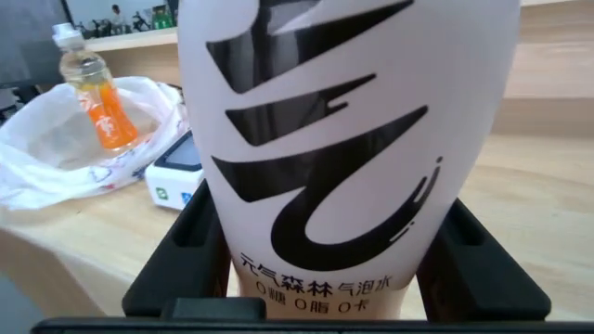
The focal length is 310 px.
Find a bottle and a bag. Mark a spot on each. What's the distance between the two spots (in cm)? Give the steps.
Bottle: pixel (83, 68), depth ≈ 52.2 cm
Bag: pixel (57, 171), depth ≈ 50.2 cm
Gap in the image plane ≈ 18.0 cm
Depth gap = 52.2 − 50.2 = 2.0 cm
Distance = √(gap in the image plane² + depth gap²) = √(18.0² + 2.0²) = 18.1 cm
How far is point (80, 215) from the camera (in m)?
0.447
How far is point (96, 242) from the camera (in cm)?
39.4
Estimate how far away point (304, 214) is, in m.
0.064
